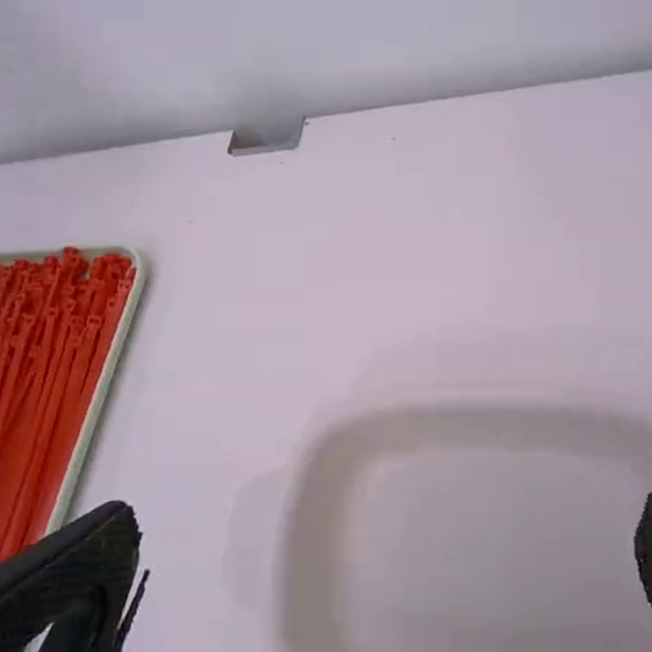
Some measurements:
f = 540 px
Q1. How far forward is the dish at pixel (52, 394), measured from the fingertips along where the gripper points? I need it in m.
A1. 0.231 m from the fingertips.

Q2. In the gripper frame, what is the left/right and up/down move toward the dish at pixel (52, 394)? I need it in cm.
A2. It's 22.7 cm left and 12.1 cm down in the gripper's frame.

